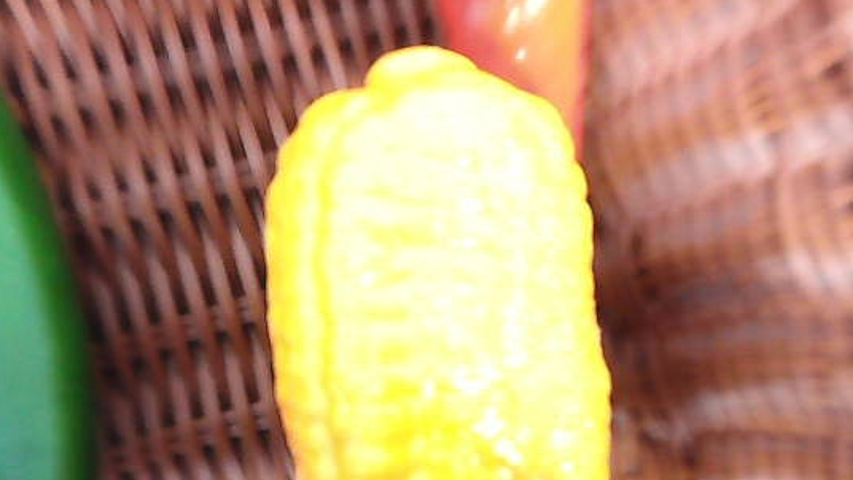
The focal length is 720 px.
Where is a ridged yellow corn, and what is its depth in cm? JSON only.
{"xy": [444, 391], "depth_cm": 7.9}
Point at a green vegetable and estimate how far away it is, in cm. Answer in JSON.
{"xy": [7, 423], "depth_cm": 11.7}
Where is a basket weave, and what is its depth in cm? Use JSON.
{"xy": [167, 183], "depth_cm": 13.4}
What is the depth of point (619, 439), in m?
0.150
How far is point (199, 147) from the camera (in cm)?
13.4
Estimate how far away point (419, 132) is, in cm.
8.4
